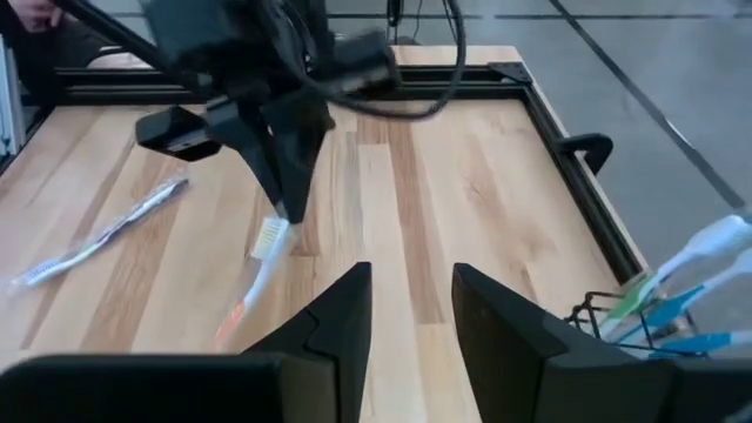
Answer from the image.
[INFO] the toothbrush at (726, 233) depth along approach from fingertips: 11.1 cm
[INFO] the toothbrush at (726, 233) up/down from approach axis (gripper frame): Down by 3.5 cm
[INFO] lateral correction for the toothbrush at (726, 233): Right by 19.7 cm
